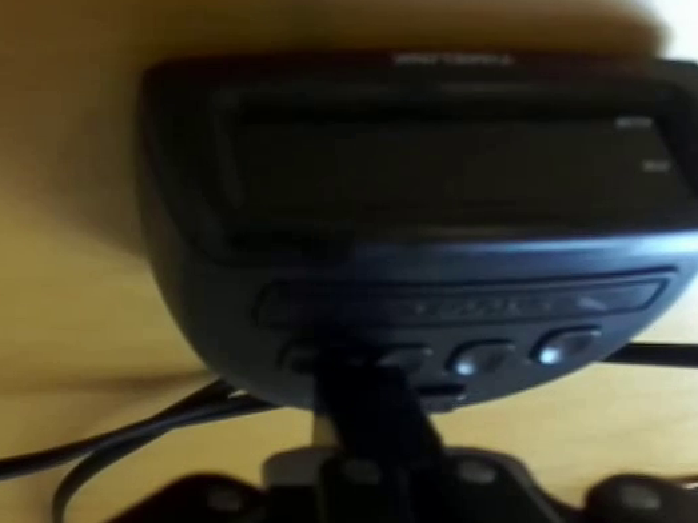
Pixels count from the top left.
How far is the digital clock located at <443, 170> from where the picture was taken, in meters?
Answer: It's 0.150 m away.
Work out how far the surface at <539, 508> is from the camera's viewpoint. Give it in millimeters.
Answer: It's about 123 mm away.
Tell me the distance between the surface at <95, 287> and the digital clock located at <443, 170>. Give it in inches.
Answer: The distance is about 3.1 in.
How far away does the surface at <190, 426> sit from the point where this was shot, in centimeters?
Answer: About 23.3 cm from the camera.
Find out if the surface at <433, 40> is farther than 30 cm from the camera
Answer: no
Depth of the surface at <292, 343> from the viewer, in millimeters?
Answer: I'd estimate 153 mm.
